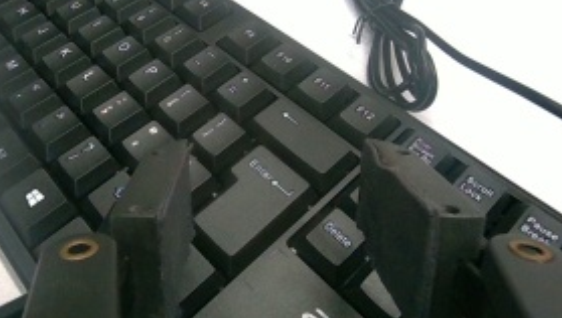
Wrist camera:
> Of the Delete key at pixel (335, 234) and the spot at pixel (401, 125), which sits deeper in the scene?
spot at pixel (401, 125)
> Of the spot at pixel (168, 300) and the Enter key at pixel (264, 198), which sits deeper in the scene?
Enter key at pixel (264, 198)
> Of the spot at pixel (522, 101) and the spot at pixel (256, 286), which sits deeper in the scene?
spot at pixel (522, 101)
